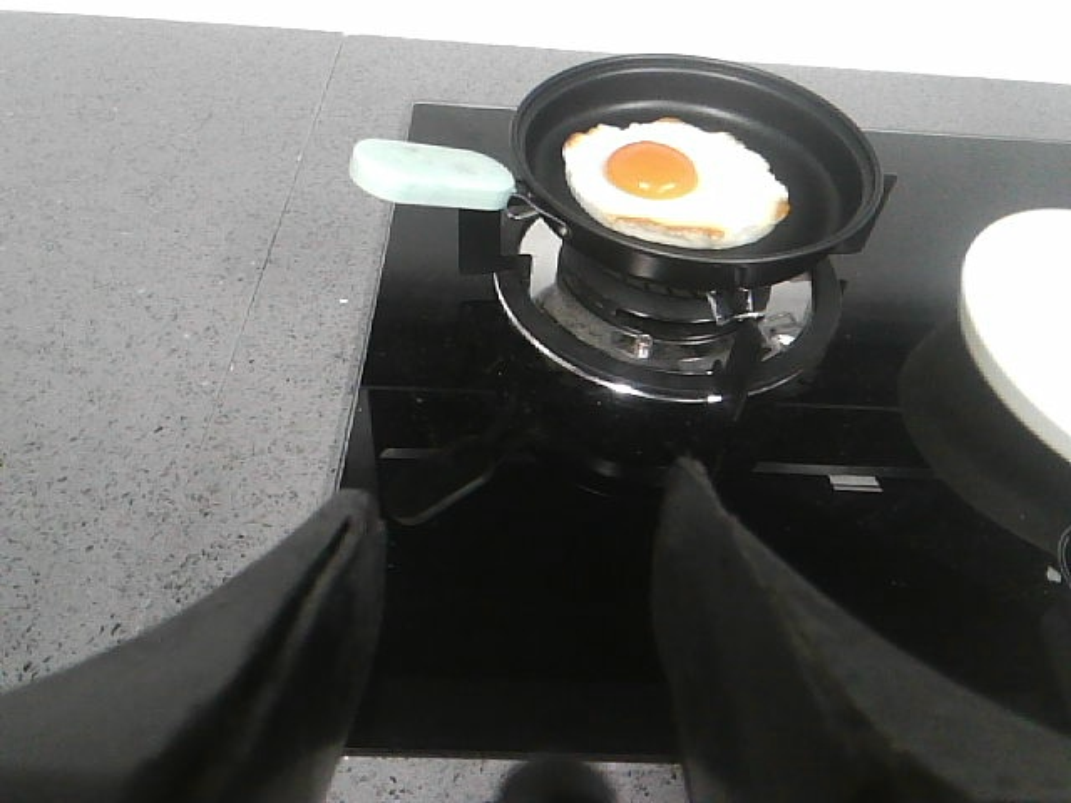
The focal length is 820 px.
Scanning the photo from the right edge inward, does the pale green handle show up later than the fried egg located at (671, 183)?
Yes
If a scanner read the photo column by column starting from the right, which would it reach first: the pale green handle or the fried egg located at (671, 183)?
The fried egg
